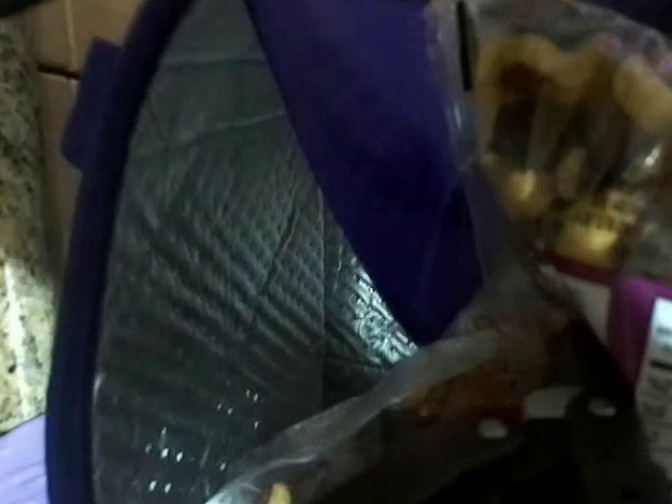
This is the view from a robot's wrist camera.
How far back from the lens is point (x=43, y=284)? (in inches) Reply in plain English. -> Seen from the camera, point (x=43, y=284) lies at a depth of 15.6 in.
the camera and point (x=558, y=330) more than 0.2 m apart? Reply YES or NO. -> NO
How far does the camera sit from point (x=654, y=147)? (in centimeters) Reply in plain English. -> The range from the camera to point (x=654, y=147) is 12.7 cm.
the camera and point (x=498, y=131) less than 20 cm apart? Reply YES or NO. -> YES
